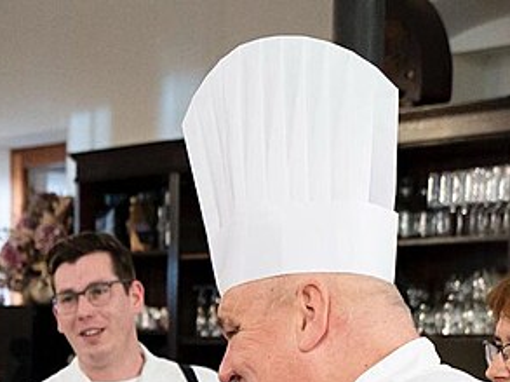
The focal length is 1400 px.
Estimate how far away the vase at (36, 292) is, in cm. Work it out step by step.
Edge pixels: (20, 292), (53, 292)
Actual size ≈ 17.4 cm
Apparent size = 53 − 20 = 33 px
Depth = focal length × actual size ÷ apparent size = 1400 × 17.4 ÷ 33 = 738.2 cm
